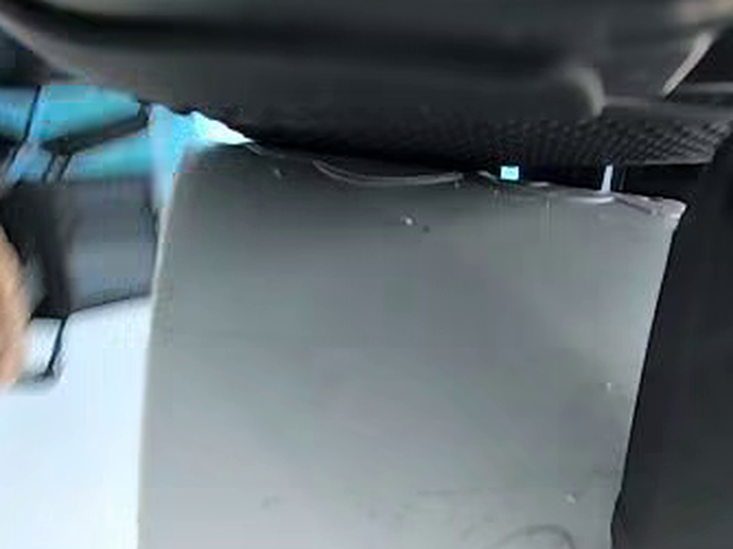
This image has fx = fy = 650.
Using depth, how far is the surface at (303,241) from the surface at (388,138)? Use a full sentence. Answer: The 3D distance between the surface at (303,241) and the surface at (388,138) comes to 0.7 inches.
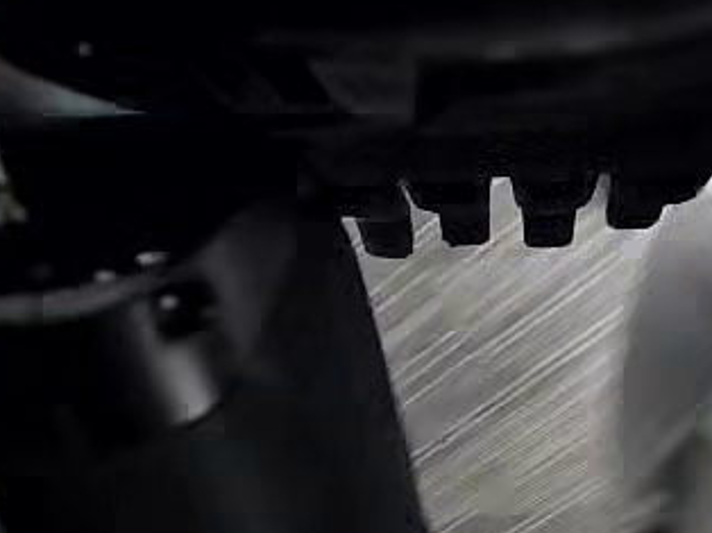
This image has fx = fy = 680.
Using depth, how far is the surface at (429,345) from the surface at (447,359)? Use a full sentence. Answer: The 3D distance between the surface at (429,345) and the surface at (447,359) comes to 0.8 inches.
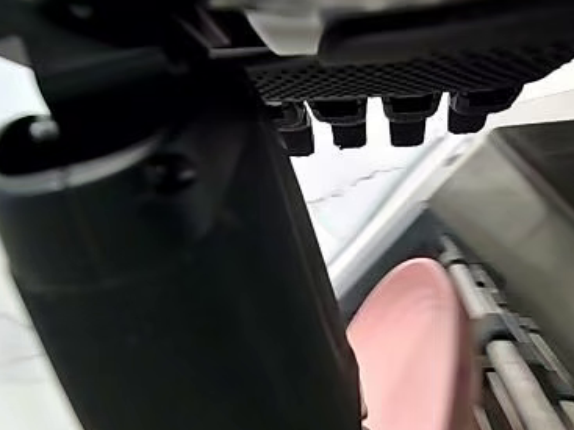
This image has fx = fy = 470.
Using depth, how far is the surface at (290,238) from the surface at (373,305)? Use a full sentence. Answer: The 3D distance between the surface at (290,238) and the surface at (373,305) comes to 9.0 inches.
